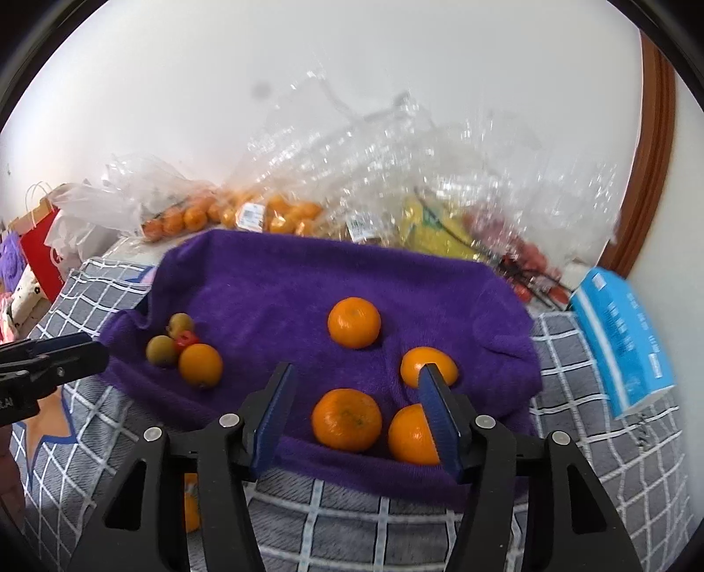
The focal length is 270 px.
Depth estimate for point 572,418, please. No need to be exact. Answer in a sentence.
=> The z-distance from the camera to point 572,418 is 6 in.
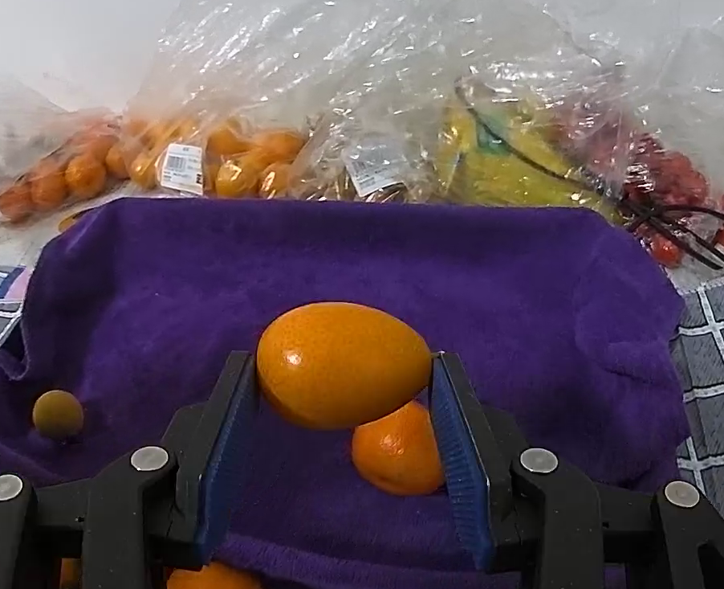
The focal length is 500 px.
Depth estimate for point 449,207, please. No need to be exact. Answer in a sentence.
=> The z-distance from the camera to point 449,207 is 11 in.
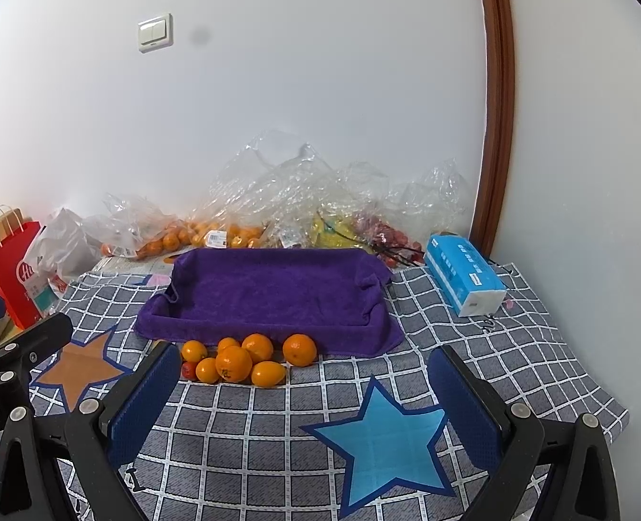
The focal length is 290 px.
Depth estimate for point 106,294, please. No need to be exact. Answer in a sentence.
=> The z-distance from the camera to point 106,294 is 18 in.
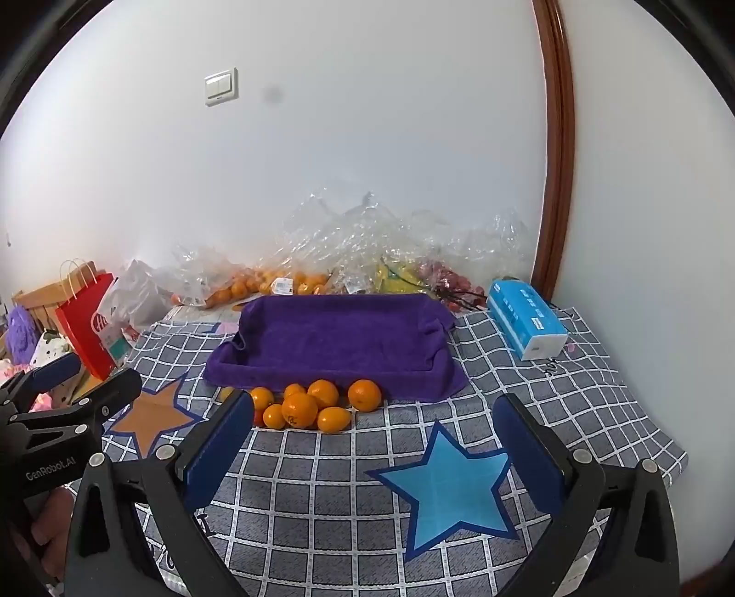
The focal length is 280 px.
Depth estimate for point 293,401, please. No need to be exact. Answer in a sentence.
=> The z-distance from the camera to point 293,401 is 12 in.
